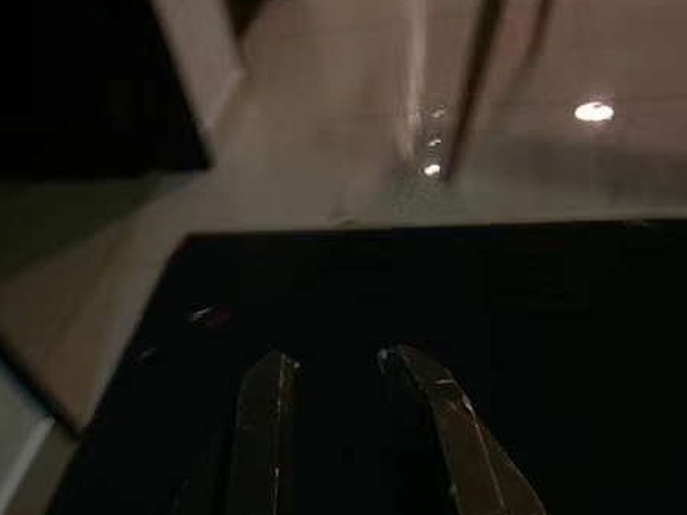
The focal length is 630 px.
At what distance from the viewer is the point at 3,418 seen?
0.90 m

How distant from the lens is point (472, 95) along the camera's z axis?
123.5cm

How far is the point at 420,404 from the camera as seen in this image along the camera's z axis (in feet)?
0.27

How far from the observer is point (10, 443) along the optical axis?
0.91 metres

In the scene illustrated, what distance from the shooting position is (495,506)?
72mm

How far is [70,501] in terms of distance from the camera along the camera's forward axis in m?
0.94

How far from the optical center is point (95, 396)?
109.0 cm

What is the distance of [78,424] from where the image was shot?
1039 mm

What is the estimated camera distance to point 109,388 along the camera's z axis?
1085mm
